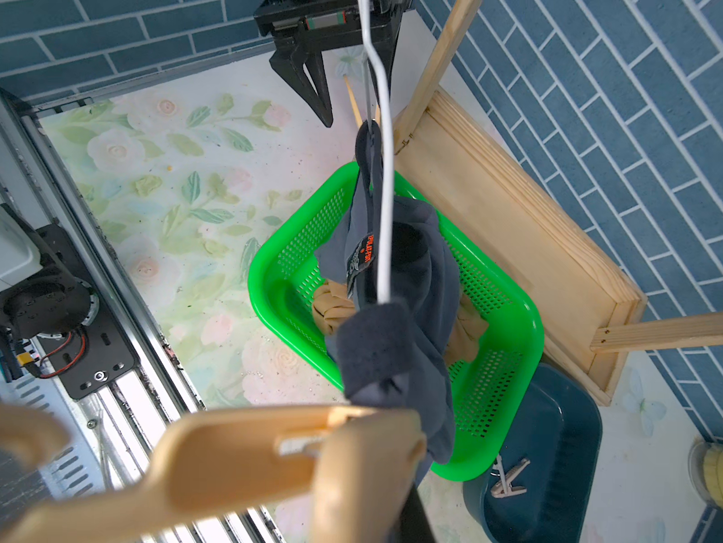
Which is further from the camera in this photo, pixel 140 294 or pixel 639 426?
pixel 639 426

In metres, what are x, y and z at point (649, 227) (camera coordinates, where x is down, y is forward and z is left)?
(-0.073, 0.533, -0.516)

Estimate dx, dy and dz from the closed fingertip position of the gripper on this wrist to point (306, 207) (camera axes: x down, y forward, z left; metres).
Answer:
(-0.130, 0.308, 0.074)

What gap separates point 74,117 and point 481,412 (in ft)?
2.271

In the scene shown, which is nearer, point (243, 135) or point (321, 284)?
point (321, 284)

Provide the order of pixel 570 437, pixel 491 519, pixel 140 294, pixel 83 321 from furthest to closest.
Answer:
pixel 570 437
pixel 491 519
pixel 140 294
pixel 83 321

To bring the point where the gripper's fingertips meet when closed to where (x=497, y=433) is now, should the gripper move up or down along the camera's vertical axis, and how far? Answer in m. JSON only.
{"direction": "down", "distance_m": 0.136}

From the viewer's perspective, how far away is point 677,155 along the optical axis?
18.40 inches

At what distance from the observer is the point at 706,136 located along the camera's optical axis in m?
0.433

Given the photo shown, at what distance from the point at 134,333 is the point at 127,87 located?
1.227 feet

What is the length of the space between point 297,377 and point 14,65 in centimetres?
53.6

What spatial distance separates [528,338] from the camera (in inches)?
17.45

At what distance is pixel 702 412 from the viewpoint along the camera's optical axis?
22.56 inches

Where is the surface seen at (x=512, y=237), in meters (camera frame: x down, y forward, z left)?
(-0.061, 0.599, -0.300)

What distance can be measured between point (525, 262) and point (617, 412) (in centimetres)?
31.6

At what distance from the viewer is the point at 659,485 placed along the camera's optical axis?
54.4 cm

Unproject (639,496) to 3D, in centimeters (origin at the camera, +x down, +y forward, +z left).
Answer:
(38.0, 52.6, -50.4)

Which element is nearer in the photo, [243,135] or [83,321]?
[83,321]

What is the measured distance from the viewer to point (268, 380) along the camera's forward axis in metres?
0.421

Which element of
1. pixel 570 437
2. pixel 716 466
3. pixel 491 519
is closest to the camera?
pixel 491 519

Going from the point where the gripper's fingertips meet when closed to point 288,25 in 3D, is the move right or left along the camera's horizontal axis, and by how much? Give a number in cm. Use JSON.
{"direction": "left", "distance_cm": 6.2}

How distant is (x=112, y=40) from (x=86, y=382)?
445mm

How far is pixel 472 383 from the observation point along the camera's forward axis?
18.43 inches

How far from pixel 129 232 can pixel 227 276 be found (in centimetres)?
13.7

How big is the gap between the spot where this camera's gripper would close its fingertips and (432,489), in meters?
0.433

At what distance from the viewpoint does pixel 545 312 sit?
571 millimetres

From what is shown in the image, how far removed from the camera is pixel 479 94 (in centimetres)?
67.8
